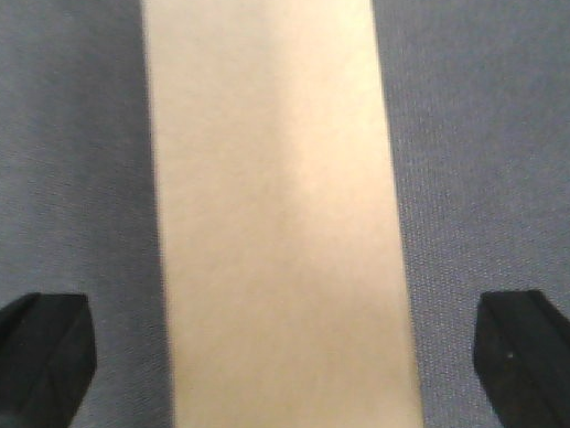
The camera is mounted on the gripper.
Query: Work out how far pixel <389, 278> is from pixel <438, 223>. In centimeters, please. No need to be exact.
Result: Around 17 centimeters.
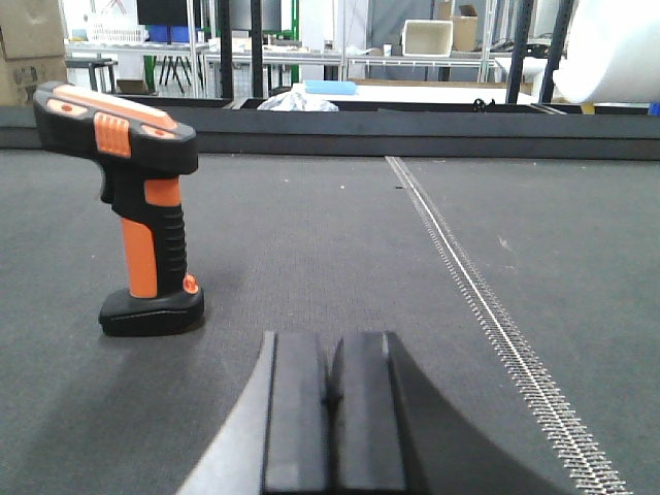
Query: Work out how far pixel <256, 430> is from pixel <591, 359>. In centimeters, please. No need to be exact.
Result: Around 38 centimeters.
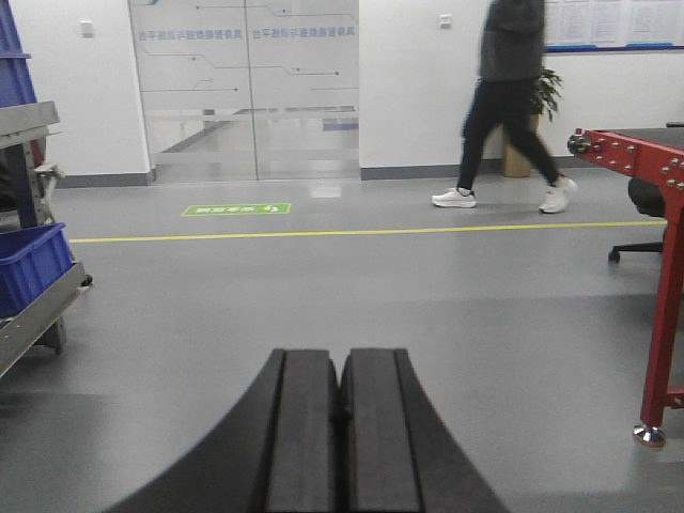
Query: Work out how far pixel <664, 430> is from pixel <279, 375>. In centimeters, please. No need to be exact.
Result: Around 168 centimeters.
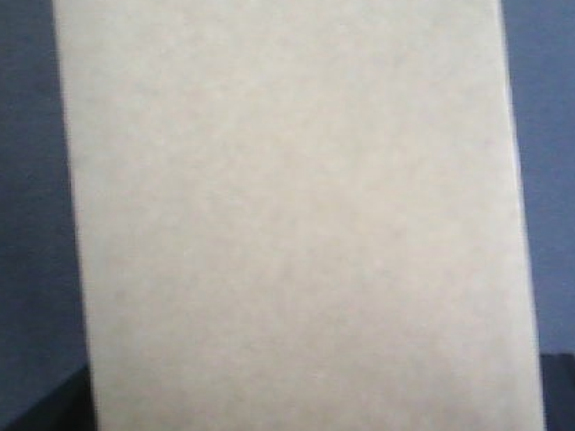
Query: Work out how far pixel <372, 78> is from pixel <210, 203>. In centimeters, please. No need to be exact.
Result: Around 2 centimeters.
